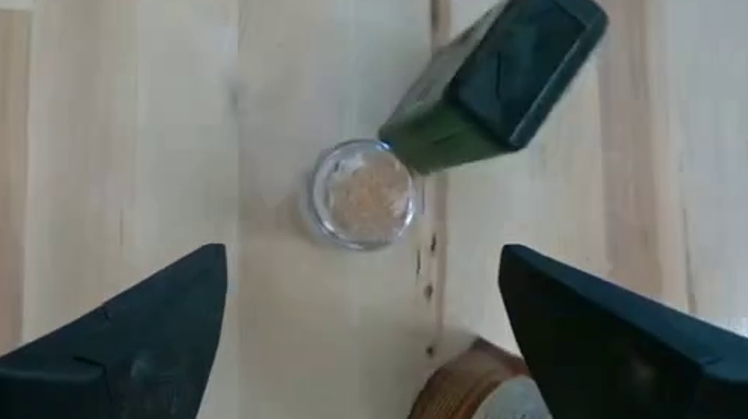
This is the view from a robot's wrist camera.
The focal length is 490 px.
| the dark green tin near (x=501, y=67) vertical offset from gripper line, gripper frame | 1.4 inches up |
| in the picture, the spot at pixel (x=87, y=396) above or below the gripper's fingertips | below |
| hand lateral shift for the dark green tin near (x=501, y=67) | 1.8 inches to the right |
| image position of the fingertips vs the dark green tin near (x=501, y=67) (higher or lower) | lower |
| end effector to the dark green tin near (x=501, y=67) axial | 2.2 inches |
